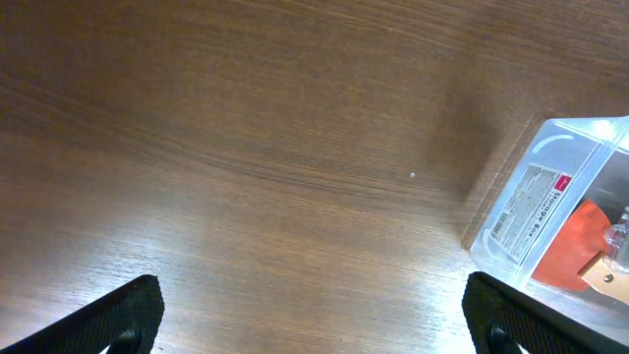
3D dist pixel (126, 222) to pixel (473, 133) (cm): 38
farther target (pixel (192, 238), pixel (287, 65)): pixel (192, 238)
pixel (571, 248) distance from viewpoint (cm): 33
